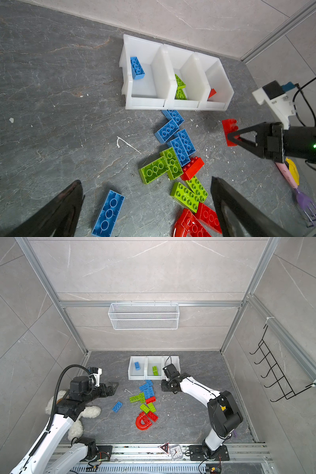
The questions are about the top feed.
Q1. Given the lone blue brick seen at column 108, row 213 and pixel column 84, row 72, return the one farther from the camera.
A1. pixel column 84, row 72

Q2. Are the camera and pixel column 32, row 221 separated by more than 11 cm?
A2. no

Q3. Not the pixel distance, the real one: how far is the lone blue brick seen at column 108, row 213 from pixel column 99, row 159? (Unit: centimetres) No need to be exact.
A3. ~9 cm

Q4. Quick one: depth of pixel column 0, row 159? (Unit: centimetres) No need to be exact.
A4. ~21 cm

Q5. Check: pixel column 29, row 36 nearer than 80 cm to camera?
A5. yes

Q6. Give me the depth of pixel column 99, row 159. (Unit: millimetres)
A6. ~278 mm

